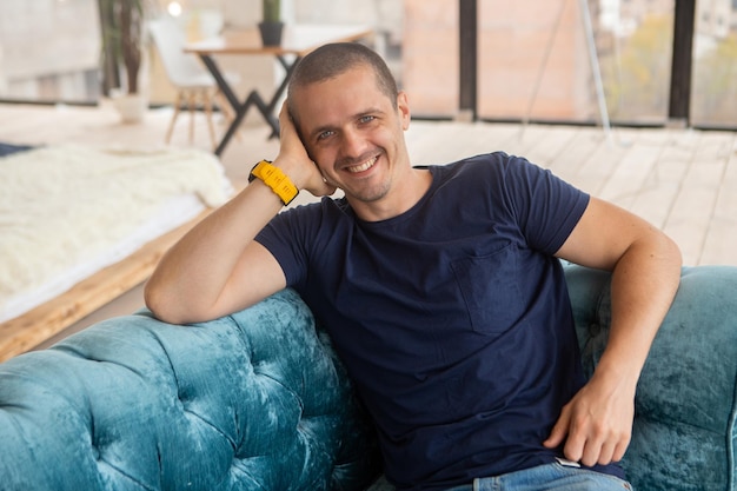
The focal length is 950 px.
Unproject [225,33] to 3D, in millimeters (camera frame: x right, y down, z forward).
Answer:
(-952, -1411, 6309)

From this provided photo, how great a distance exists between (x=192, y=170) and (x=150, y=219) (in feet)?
1.09

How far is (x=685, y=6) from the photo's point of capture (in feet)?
18.7

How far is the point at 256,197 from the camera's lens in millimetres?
1711

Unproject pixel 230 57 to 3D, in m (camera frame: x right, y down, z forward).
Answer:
(-1.00, -1.37, 6.88)

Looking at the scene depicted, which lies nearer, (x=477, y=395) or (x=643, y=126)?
(x=477, y=395)

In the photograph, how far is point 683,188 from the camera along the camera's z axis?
15.7 ft

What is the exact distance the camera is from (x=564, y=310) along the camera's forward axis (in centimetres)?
176

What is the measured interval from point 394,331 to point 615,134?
4534 mm

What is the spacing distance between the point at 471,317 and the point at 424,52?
16.1 feet

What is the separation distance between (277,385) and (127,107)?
5.59 meters

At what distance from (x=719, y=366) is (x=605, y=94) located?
467 cm

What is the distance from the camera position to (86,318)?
347 cm

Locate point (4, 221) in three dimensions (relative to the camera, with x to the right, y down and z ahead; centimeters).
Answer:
(-129, -8, 336)

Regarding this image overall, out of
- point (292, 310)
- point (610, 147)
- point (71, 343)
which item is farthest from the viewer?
point (610, 147)

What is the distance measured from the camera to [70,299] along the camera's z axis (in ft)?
10.6

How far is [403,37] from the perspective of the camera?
644cm

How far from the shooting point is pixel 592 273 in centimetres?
183

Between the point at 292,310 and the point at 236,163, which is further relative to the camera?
the point at 236,163

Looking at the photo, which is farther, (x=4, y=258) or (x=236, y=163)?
(x=236, y=163)

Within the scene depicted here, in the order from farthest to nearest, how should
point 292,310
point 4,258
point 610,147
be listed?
point 610,147, point 4,258, point 292,310

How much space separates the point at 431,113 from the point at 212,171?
2710mm

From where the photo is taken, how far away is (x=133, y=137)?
254 inches
